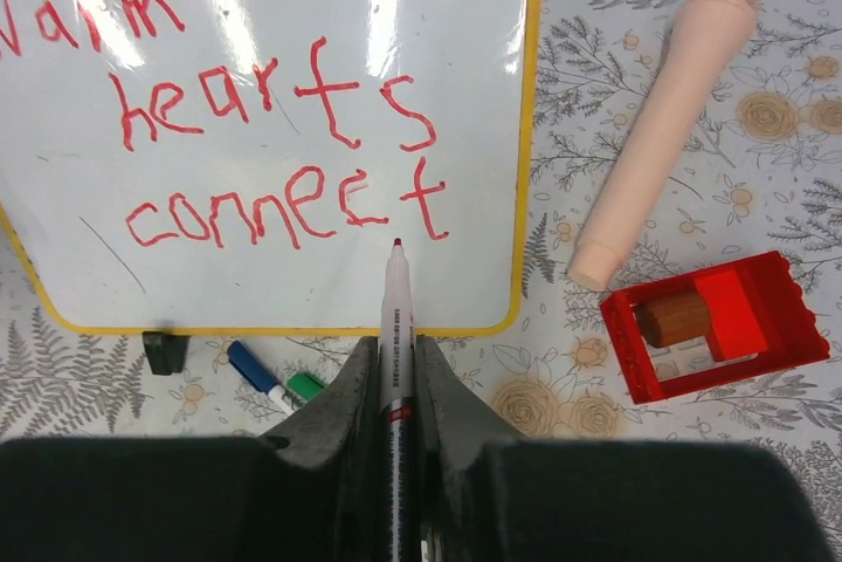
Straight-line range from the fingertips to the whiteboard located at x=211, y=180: 17 cm.
